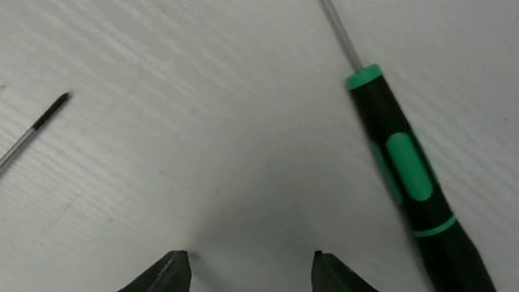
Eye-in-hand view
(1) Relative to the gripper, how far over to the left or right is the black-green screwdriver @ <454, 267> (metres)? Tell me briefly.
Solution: 0.063 m right.
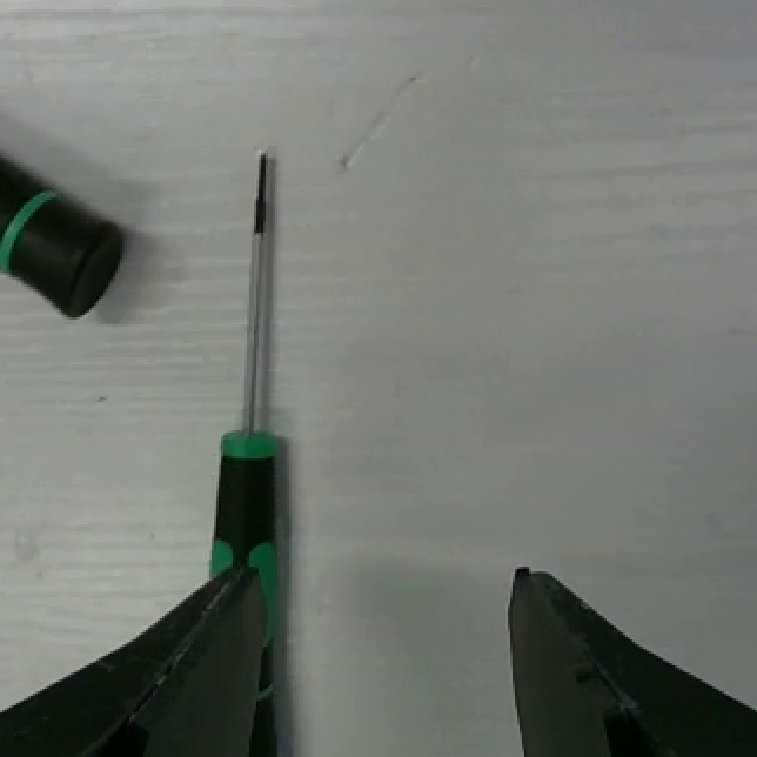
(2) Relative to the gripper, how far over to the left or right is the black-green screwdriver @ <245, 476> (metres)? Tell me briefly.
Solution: 0.025 m left.
